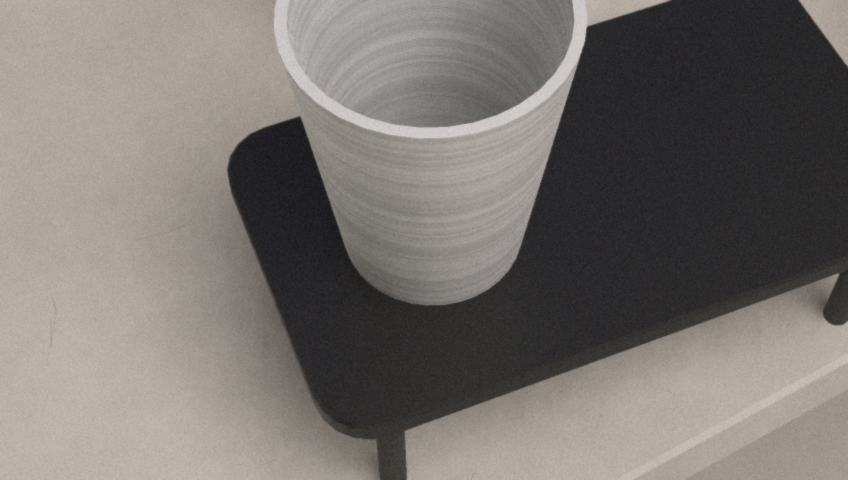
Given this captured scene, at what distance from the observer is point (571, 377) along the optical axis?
0.45 metres

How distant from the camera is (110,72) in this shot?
1.722 ft

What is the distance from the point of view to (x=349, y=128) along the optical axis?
0.32 metres

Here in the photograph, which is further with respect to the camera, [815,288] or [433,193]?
[815,288]

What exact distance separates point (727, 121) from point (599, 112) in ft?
0.13

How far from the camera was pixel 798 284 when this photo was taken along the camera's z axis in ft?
1.33

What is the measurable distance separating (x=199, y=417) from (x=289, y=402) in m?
0.03

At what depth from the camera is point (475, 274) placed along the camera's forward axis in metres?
0.39

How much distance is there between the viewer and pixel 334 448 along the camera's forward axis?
1.443ft

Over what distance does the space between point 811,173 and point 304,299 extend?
0.15 meters

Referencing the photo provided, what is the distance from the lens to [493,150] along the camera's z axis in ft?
1.07

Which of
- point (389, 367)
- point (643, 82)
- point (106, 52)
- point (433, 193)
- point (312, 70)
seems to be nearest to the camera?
point (433, 193)

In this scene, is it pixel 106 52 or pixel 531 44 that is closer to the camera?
pixel 531 44

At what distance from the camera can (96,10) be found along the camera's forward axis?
1.779ft

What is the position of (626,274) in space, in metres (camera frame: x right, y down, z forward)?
(0.058, 0.010, 0.403)

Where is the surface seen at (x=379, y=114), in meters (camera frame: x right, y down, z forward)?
(-0.013, -0.036, 0.401)

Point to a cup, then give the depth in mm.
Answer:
(431, 181), 333 mm

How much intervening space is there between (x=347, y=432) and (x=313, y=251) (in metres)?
0.06
